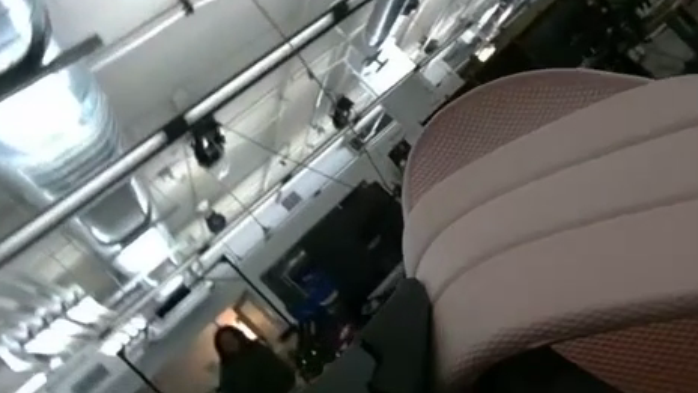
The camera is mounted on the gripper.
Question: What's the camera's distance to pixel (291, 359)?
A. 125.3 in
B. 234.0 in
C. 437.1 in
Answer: A

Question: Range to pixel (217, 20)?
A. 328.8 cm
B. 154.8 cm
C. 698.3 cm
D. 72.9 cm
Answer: A

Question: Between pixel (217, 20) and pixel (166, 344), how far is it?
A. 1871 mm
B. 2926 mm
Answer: B

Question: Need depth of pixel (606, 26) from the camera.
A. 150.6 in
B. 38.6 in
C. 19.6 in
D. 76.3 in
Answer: A

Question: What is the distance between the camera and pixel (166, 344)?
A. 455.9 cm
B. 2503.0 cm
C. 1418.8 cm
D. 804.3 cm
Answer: A

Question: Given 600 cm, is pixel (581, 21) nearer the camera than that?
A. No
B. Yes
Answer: B

